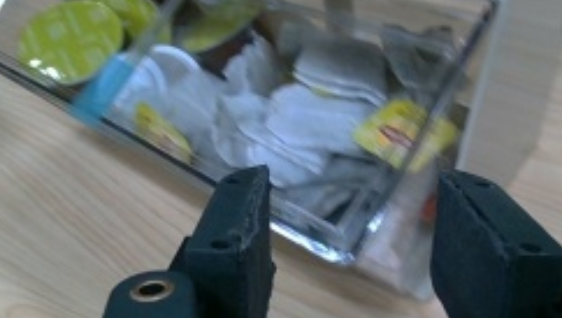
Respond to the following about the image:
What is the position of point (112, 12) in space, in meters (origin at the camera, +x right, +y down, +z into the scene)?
(-0.086, -0.075, 0.270)

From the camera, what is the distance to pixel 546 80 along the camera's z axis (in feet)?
0.789

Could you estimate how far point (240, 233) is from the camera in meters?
0.078

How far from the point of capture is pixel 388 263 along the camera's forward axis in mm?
212

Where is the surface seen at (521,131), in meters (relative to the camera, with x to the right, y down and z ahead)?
(0.115, -0.013, 0.235)

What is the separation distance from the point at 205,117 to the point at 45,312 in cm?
12.7

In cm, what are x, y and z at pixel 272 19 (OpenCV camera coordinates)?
(-0.3, -6.7, 24.9)

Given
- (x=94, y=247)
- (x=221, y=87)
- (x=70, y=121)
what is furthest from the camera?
(x=70, y=121)

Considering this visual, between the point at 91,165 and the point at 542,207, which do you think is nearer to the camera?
the point at 542,207

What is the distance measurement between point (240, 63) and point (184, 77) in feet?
0.085

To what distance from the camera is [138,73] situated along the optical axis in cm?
23.6

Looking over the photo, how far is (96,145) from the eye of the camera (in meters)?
0.339

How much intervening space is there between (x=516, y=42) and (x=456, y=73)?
0.112ft

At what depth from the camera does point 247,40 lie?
9.75 inches

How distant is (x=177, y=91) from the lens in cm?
22.9

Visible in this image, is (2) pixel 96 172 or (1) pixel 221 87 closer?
(1) pixel 221 87

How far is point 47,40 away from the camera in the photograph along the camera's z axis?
26.4cm

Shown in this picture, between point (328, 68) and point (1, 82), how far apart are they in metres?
0.314

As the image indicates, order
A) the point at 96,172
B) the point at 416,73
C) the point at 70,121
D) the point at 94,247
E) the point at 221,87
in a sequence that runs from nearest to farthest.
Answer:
the point at 416,73, the point at 221,87, the point at 94,247, the point at 96,172, the point at 70,121

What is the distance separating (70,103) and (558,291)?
0.721ft

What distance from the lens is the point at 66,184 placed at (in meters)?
0.316

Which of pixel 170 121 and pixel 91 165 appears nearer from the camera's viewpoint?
pixel 170 121

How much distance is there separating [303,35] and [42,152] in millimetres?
205
